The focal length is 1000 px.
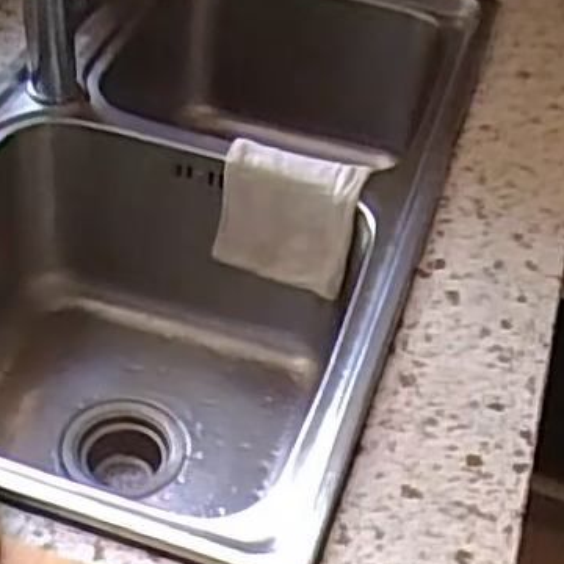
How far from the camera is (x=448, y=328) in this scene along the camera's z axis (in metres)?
0.73

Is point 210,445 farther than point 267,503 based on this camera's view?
Yes

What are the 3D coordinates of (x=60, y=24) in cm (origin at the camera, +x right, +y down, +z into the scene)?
(-18.6, -21.6, 85.2)

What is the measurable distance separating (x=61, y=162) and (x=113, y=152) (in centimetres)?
4.8

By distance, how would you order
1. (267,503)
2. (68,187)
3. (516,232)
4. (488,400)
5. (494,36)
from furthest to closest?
1. (494,36)
2. (68,187)
3. (516,232)
4. (488,400)
5. (267,503)

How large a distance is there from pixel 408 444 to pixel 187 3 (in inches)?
25.58

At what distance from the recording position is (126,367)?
37.09 inches

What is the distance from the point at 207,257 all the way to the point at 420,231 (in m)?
0.21

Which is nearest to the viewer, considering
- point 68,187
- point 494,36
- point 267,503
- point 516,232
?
point 267,503

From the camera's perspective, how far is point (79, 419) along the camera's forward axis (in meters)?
0.88

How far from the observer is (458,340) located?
0.72 meters

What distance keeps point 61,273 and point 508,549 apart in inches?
20.76

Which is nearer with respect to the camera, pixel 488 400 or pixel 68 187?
pixel 488 400

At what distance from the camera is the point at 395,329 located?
721 millimetres

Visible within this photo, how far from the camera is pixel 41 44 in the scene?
0.87 meters

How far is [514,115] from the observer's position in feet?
3.08

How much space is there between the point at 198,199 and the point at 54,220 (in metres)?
0.14

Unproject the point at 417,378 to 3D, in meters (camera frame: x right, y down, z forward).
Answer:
(0.093, 0.066, 0.692)

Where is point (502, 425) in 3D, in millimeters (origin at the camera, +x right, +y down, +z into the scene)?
(145, 95, 668)

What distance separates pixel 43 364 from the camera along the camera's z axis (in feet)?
3.19

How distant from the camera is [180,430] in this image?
0.90 meters

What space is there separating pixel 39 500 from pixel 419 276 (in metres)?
0.34
